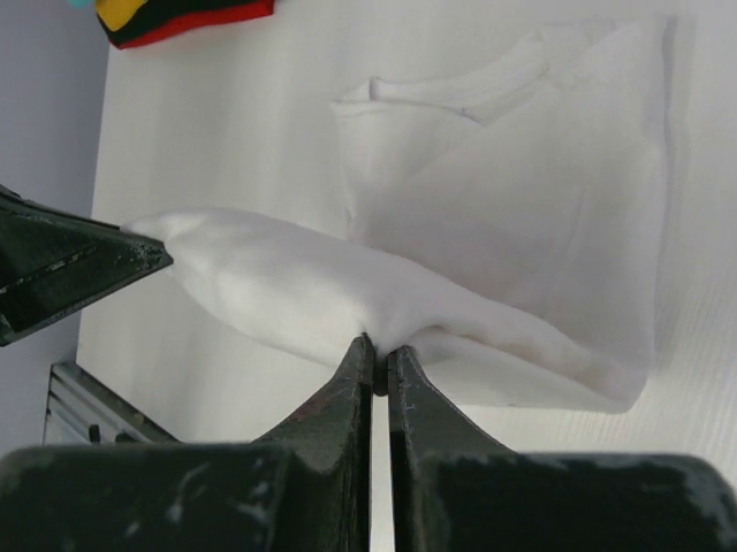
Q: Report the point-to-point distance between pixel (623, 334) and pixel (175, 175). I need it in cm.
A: 48.3
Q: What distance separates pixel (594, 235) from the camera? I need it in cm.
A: 29.9
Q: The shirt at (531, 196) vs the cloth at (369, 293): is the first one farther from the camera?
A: Yes
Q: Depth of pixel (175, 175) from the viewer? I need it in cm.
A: 56.7
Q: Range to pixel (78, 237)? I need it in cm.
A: 25.9
